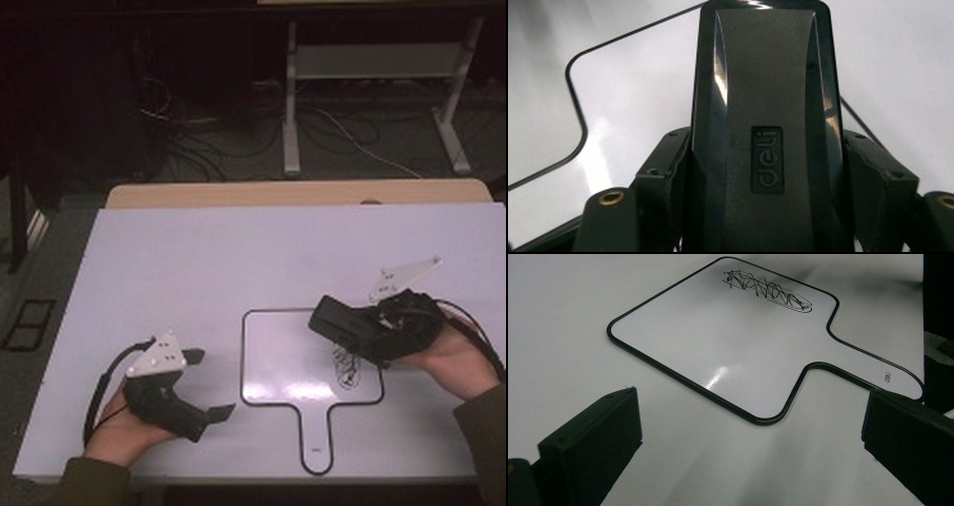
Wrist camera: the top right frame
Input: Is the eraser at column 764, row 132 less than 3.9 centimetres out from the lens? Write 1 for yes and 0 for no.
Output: 0
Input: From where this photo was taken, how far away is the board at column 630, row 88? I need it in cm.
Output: Roughly 20.0 centimetres from the viewpoint.
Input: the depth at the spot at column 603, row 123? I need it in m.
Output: Maybe 0.189 metres.
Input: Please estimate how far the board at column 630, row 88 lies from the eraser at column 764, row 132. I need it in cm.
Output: Just about 15.1 centimetres.
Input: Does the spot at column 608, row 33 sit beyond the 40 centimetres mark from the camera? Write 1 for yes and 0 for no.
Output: 0
